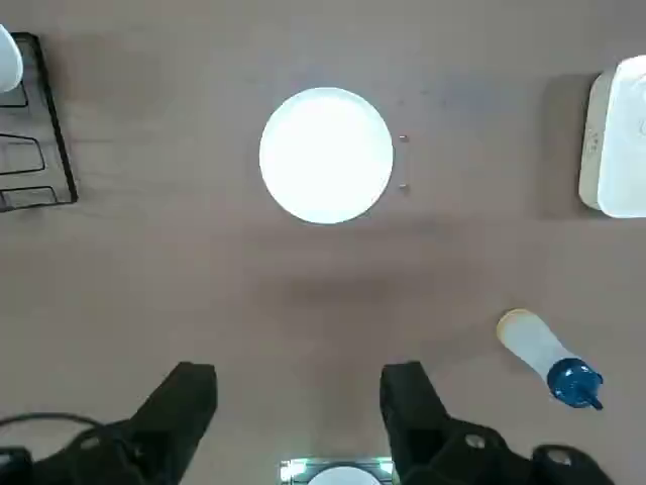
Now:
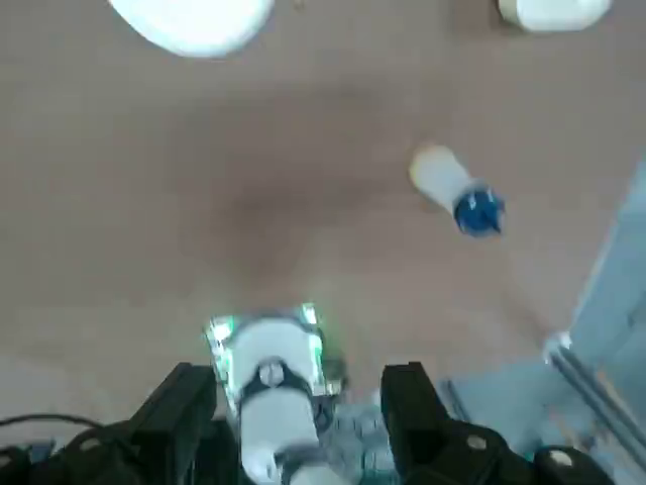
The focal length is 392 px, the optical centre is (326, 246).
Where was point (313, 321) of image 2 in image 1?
[389, 474]
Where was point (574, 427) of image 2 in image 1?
out of view
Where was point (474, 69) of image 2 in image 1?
[560, 244]
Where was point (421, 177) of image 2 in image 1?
[509, 337]
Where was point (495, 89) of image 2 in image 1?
[581, 262]
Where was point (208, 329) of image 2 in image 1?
[284, 467]
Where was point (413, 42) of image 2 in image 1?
[502, 221]
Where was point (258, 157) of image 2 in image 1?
[357, 305]
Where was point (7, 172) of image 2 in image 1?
[154, 298]
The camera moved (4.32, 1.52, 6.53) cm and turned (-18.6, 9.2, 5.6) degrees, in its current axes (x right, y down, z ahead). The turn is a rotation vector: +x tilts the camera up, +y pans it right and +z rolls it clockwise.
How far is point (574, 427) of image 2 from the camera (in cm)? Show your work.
In image 1: out of view, so can't triangulate
Estimated depth ~ 273.4 cm
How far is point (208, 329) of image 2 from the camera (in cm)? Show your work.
In image 1: (284, 467)
Lens distortion: small
Without the rotation = (284, 467) rotated by (18.6, -9.2, -5.6) degrees = (241, 330)
Disparity in x = 241 - 208 = 33 px
Pixels from centre = 241 - 326 = -85 px
Depth = (focal length * move right - pixels from centre * move ahead) / disparity = (392 * 4.32 - (-85) * 6.53) / 33 = (1693.44 - (-555.05)) / 33 = 2248.49 / 33 = 68.1 cm
